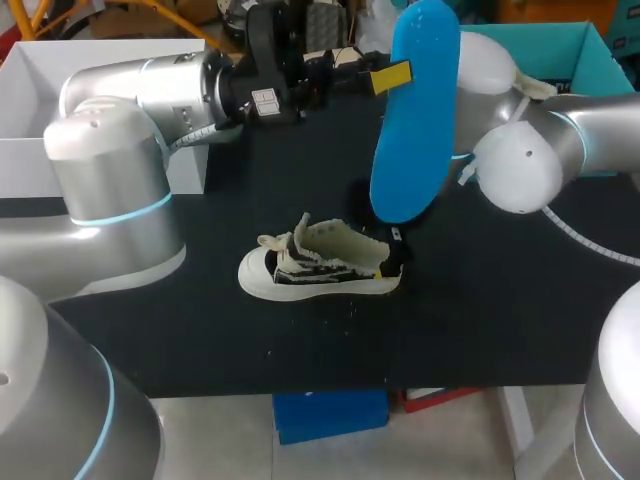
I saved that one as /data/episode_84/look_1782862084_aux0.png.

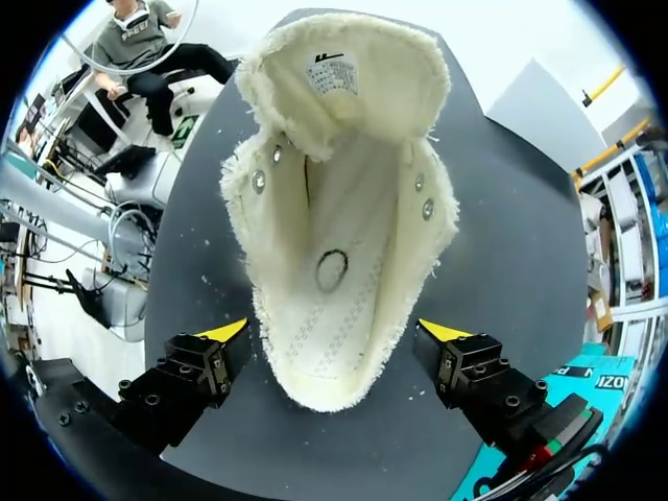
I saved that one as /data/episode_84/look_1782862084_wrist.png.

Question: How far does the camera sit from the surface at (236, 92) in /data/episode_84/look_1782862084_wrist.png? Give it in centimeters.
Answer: 20.5 cm from the camera.

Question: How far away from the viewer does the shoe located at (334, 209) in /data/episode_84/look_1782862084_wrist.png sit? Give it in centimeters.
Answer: 17.3 cm or so.

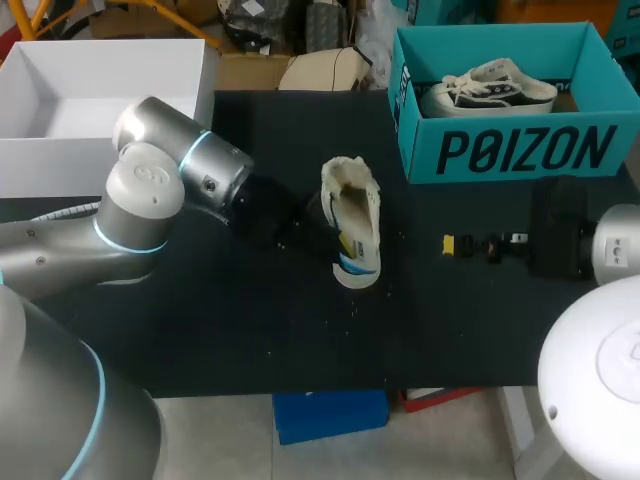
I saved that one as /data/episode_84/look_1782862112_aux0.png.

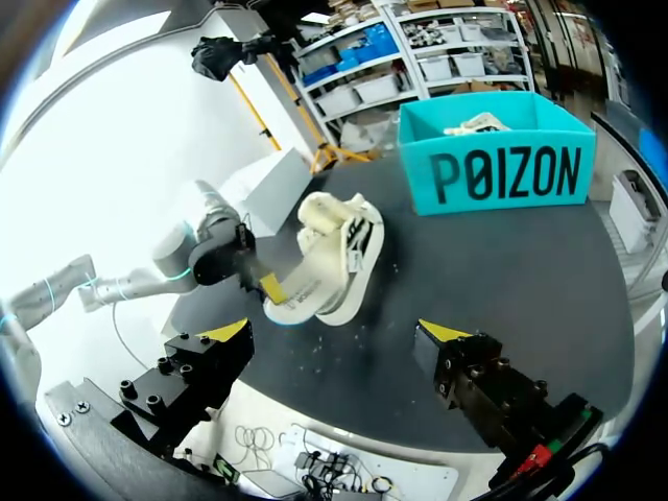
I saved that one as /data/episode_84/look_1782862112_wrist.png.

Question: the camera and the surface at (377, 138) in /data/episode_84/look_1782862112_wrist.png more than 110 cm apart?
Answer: yes

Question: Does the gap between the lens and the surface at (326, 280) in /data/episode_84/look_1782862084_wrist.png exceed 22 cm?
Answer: no

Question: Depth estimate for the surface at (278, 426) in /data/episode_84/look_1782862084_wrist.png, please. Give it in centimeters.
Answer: Maybe 13.7 cm.

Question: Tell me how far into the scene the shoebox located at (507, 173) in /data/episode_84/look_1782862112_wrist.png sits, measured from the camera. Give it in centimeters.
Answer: The camera is 27.0 cm from the shoebox located at (507, 173) in /data/episode_84/look_1782862112_wrist.png.

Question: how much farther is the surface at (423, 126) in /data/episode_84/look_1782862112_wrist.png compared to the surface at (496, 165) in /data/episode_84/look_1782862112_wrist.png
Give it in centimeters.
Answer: Roughly 23.5 cm.

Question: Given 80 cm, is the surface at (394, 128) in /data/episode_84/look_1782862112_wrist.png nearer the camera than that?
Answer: no

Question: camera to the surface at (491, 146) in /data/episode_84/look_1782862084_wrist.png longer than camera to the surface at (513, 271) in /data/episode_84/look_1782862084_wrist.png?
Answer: yes

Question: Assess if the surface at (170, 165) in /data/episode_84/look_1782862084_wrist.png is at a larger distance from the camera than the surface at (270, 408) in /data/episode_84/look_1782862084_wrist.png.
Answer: yes

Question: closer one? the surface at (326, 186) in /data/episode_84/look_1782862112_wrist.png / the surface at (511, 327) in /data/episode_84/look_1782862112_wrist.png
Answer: The surface at (511, 327) in /data/episode_84/look_1782862112_wrist.png, it seems.

